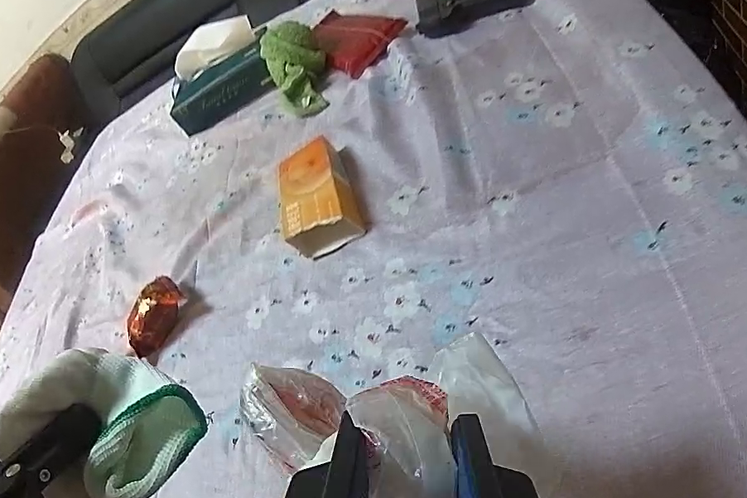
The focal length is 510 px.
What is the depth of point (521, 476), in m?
0.09
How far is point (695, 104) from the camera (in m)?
0.28
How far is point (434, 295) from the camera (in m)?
0.29
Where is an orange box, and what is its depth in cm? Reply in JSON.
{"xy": [319, 206], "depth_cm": 34.6}
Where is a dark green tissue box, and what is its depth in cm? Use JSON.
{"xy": [231, 83], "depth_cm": 53.0}
